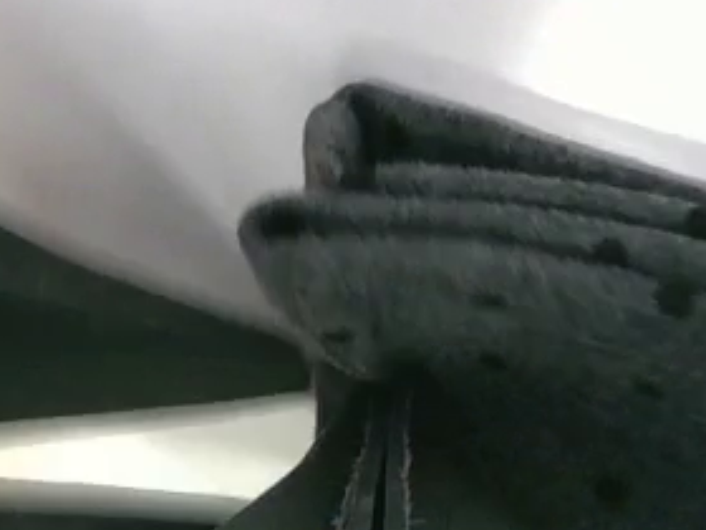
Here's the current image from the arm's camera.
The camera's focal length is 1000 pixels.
I need to know if pixel (x=21, y=117) is closer than 40 centimeters to the camera. True or false? Answer: true
I need the actual distance from pixel (x=74, y=228) to pixel (x=525, y=367), not the on-screen one. Roughly is fine. Answer: 8 centimeters
What's the distance from my viewpoint to pixel (x=619, y=49)? Roughly is fine. Answer: 11 centimeters
